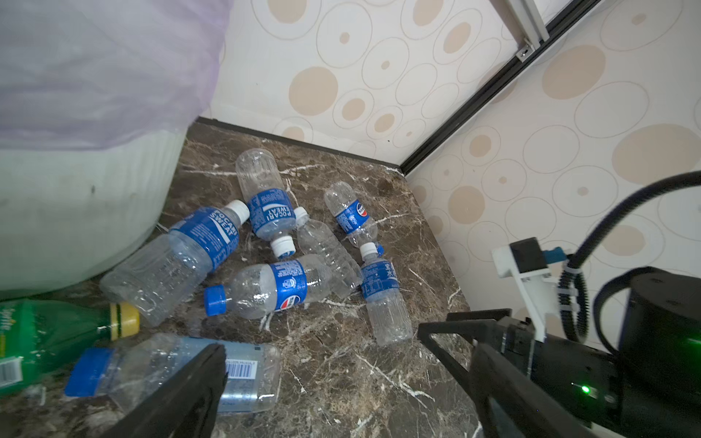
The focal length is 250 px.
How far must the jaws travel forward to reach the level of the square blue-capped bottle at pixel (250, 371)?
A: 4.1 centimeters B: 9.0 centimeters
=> B
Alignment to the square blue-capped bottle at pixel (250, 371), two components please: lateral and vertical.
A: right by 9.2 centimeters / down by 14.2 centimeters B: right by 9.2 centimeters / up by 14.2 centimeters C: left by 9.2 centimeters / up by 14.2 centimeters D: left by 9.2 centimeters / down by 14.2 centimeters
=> D
